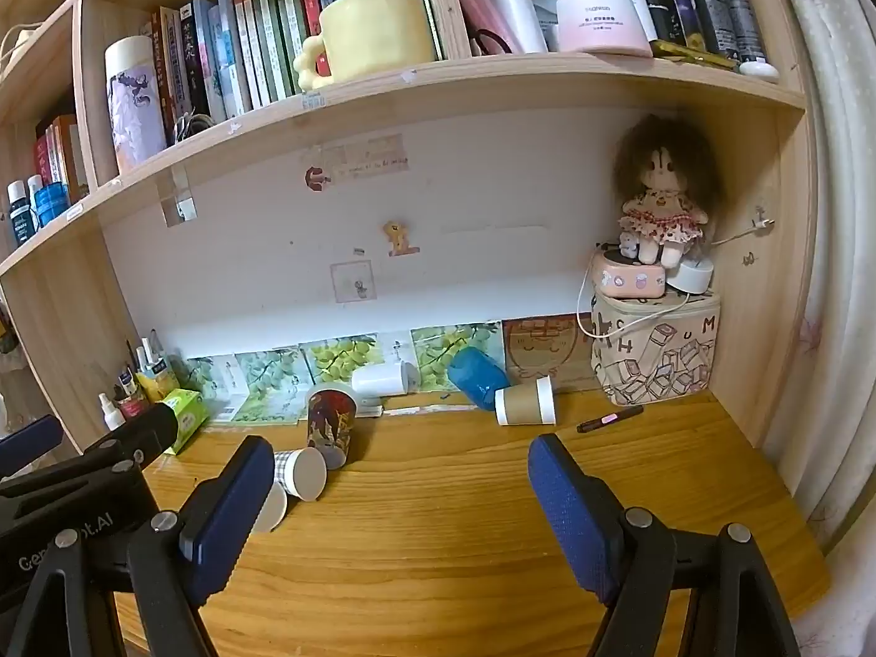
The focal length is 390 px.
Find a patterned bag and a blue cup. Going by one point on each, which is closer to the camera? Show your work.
Patterned bag: at (662, 358), depth: about 46.8 cm
Blue cup: at (471, 369), depth: about 61.7 cm
Comparison: 46.8 < 61.7
Closer: patterned bag
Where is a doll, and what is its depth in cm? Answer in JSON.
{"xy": [669, 186], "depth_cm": 39.8}
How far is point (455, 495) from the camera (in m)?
0.446
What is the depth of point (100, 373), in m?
0.613
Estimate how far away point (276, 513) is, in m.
0.441
